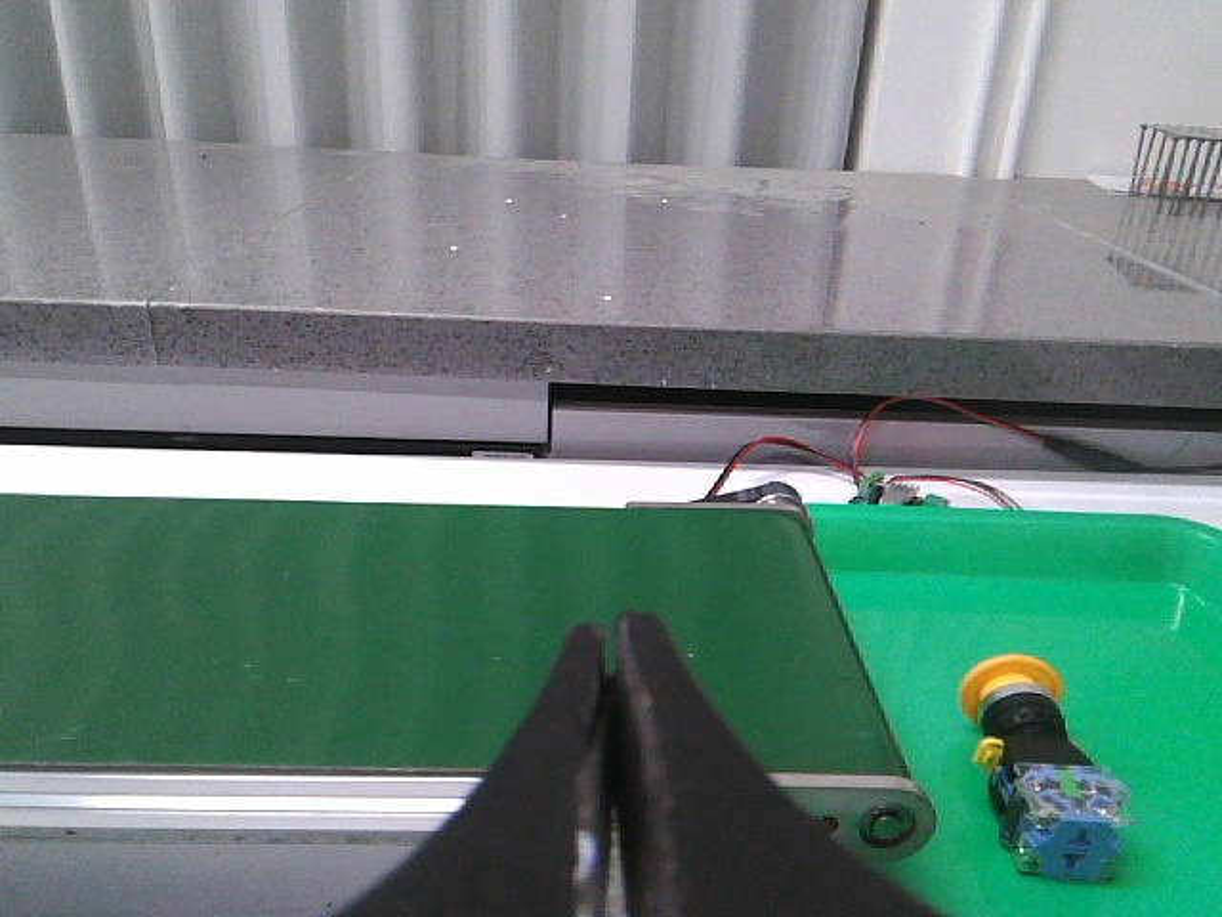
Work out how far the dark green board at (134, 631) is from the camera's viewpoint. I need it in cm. roughly 31.0 centimetres
